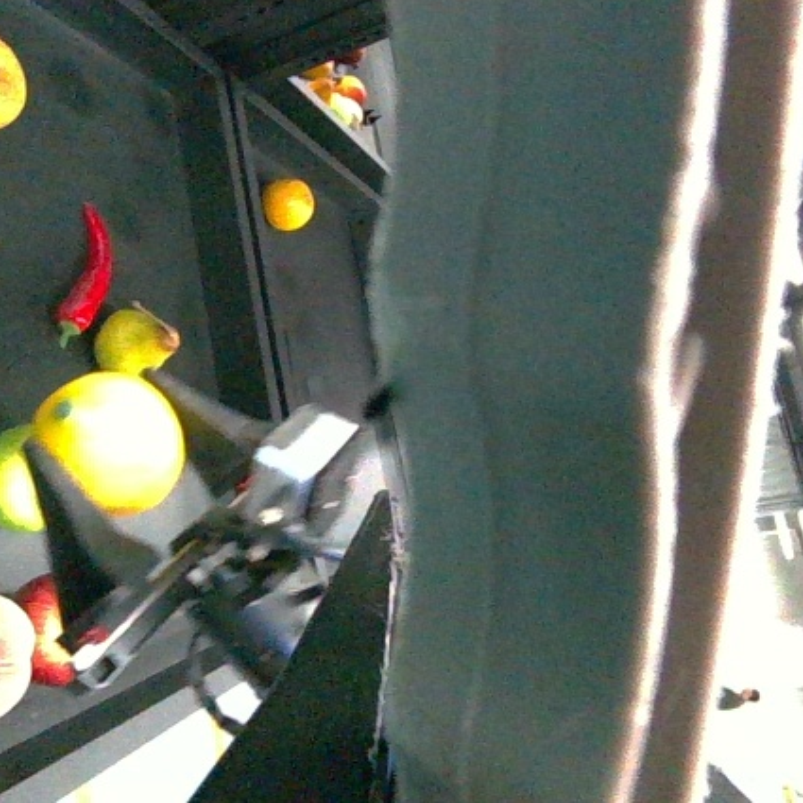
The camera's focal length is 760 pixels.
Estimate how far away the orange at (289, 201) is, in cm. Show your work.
Real size ~ 7.4 cm
Opposite edges: (289, 180), (289, 231)
Size in pixels = 231 - 180 = 51 px
Distance = focal length * real size / size in pixels = 760 * 7.4 / 51 = 110.3 cm
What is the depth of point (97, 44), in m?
0.806
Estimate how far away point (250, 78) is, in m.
1.007
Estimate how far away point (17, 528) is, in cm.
53.0
